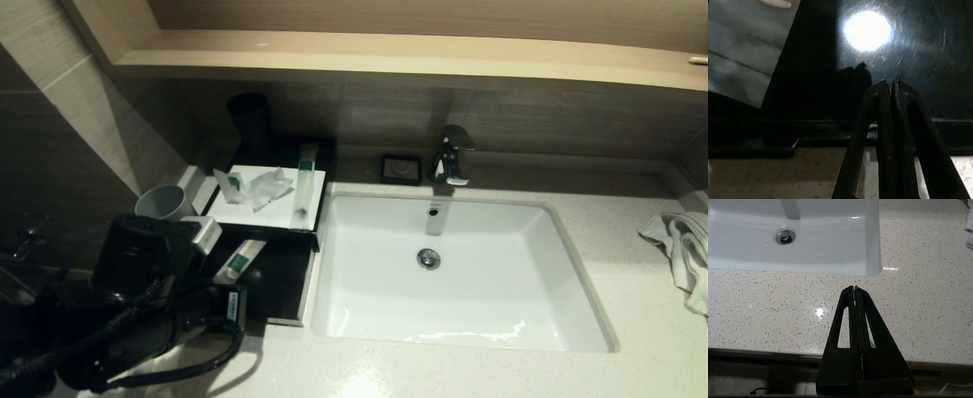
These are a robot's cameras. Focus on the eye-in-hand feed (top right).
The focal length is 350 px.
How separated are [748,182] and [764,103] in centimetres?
4.7

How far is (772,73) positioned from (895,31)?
65 mm

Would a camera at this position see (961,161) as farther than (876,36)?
Yes

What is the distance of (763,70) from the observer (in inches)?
6.84

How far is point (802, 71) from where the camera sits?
176 mm

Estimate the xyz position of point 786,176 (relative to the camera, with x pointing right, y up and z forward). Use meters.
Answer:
(-0.029, -0.043, 0.192)

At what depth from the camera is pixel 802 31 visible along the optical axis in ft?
0.57

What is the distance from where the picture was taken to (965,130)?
17.4 cm

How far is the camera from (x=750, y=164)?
190 millimetres

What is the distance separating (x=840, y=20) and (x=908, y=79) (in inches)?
1.80

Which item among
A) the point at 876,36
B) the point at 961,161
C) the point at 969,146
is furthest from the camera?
the point at 961,161

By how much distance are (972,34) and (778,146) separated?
11.2 cm

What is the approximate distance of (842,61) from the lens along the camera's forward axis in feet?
0.58

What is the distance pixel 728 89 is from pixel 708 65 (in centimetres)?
1.4

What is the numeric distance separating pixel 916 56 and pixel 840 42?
40 millimetres

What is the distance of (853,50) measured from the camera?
0.576 ft

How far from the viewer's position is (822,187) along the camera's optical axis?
194 mm

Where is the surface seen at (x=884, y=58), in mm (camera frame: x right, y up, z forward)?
(23, 21, 177)

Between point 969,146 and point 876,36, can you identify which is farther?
point 876,36

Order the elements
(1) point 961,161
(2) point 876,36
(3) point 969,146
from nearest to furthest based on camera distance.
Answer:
(3) point 969,146 < (2) point 876,36 < (1) point 961,161

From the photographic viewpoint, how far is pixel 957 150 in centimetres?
15.2

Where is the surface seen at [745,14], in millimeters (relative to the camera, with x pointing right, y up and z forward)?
(-45, 40, 167)

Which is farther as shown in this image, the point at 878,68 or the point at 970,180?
the point at 970,180
